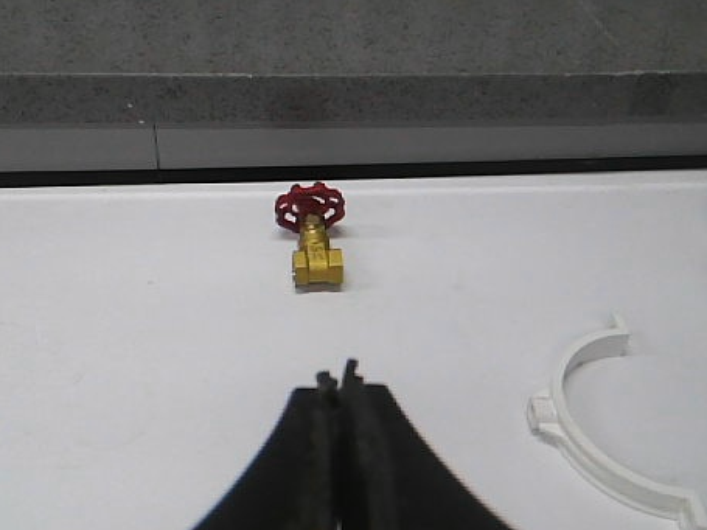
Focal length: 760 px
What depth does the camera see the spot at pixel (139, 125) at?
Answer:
57 centimeters.
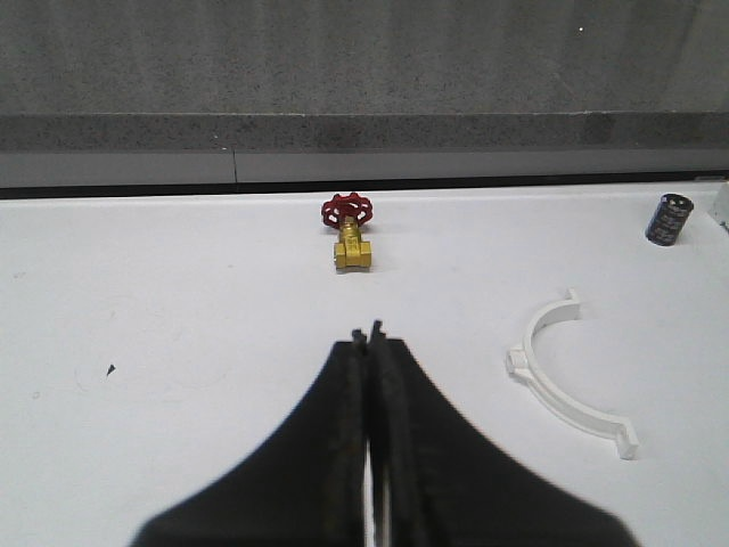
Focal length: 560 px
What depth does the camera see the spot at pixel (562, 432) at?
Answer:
41 centimeters.
